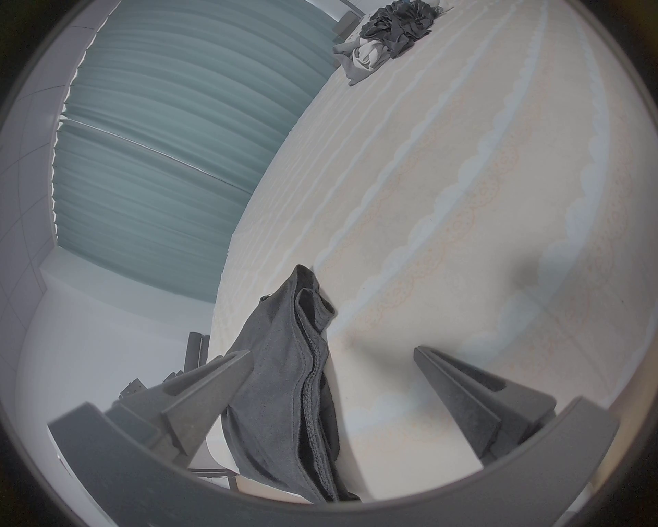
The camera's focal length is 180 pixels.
Q1. Would you say pixel (314, 159) or pixel (357, 118) is farther from the camera? Reply in plain English.
A1. Checking pixel (314, 159) against pixel (357, 118), the farther from the camera turns out to be pixel (314, 159).

Q2. Work out how far pixel (419, 256) is from the camera's viewpoint. No need to be exact. Reply in plain English.
A2. The depth at pixel (419, 256) is 11 cm.

Q3. I need the actual distance from pixel (251, 291) to pixel (314, 159), not the on-screen one. No need to be exact. Reply in plain English.
A3. The actual distance between pixel (251, 291) and pixel (314, 159) is close to 32 cm.

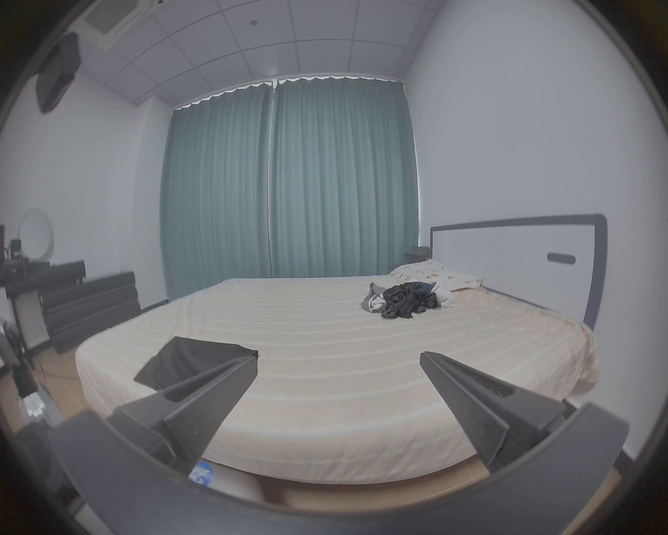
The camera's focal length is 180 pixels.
Q4. Would you say pixel (414, 147) or pixel (474, 228) is farther from the camera? Reply in plain English.
A4. Checking pixel (414, 147) against pixel (474, 228), the farther from the camera turns out to be pixel (414, 147).

Q5. Work out how far pixel (246, 226) is from the camera's viewpoint. No need to be exact. Reply in plain English.
A5. The depth at pixel (246, 226) is 189 cm.

Q6. I need the actual distance from pixel (486, 260) to pixel (414, 147), not the on-screen one. No need to be exact. Reply in plain English.
A6. The actual distance between pixel (486, 260) and pixel (414, 147) is close to 161 cm.

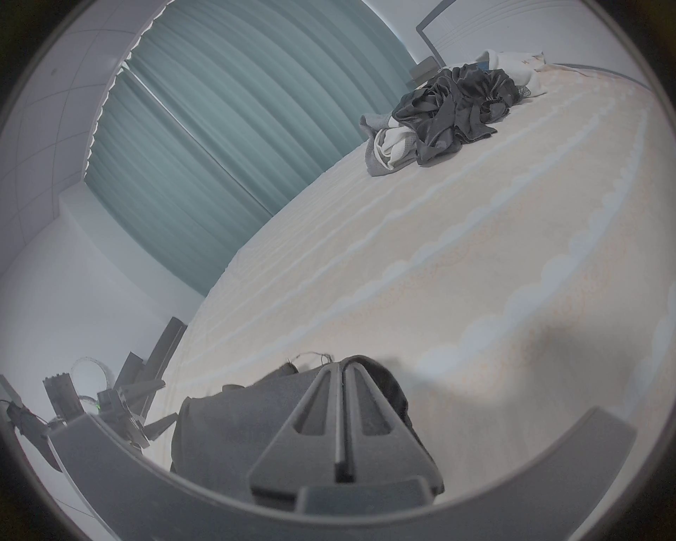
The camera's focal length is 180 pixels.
Q7. Would you say pixel (315, 102) or pixel (388, 192) is farther from the camera? Reply in plain English.
A7. Checking pixel (315, 102) against pixel (388, 192), the farther from the camera turns out to be pixel (315, 102).

Q8. Work out how far pixel (220, 141) is from the camera's viewpoint. No need to be exact. Reply in plain English.
A8. The depth at pixel (220, 141) is 112 cm.

Q9. I need the actual distance from pixel (293, 111) to pixel (273, 181), not the on-screen one. No need to be exact. Reply in plain English.
A9. The actual distance between pixel (293, 111) and pixel (273, 181) is close to 58 cm.

